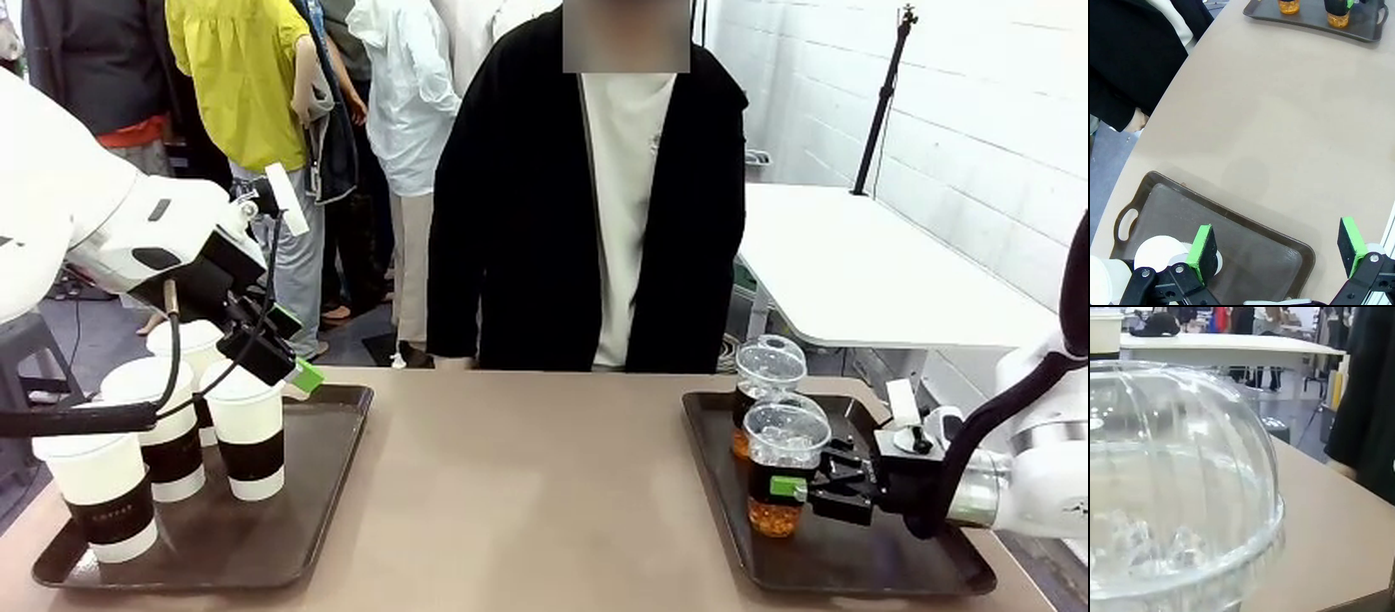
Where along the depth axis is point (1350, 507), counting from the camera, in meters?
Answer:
0.48
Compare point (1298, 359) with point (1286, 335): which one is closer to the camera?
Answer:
point (1298, 359)
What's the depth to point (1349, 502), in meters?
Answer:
0.50
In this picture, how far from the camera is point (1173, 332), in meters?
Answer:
2.26
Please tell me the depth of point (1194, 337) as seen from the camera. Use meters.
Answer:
2.34
